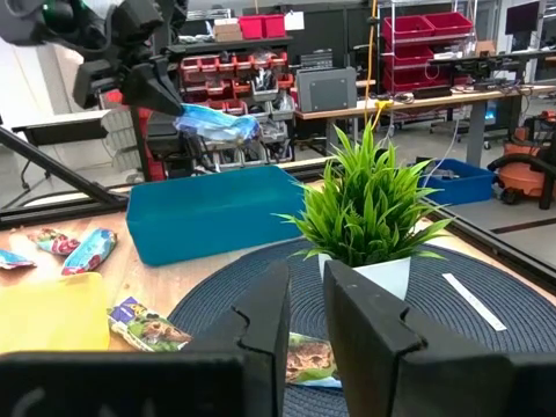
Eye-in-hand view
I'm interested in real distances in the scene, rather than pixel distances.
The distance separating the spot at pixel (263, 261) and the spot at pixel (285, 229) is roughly 0.07 m.
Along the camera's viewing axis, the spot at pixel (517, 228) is 2.24 m out.
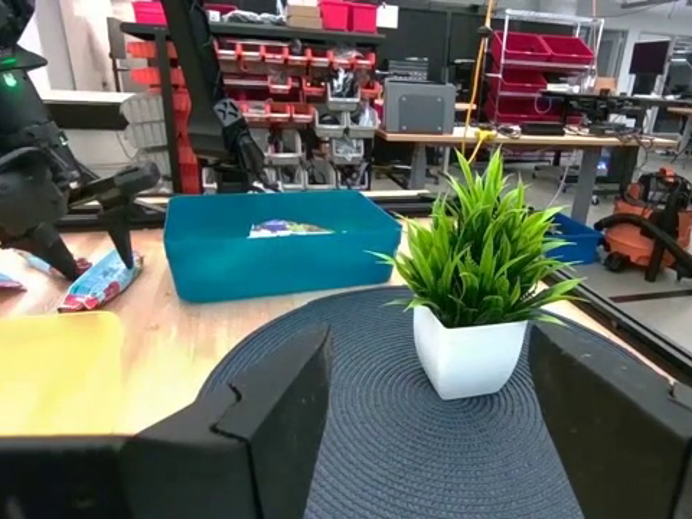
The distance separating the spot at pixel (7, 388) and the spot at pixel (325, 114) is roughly 2.02 m.
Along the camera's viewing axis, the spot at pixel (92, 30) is 4.33 m out.
